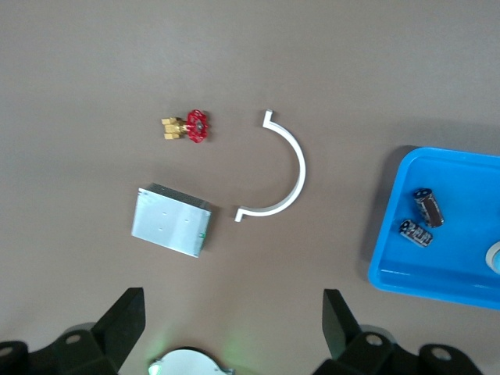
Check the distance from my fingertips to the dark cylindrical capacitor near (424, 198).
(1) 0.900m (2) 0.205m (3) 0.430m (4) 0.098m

(3)

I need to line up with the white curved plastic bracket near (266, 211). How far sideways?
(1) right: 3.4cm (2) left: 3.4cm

(1)

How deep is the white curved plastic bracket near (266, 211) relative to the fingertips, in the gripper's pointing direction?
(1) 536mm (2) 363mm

(2)

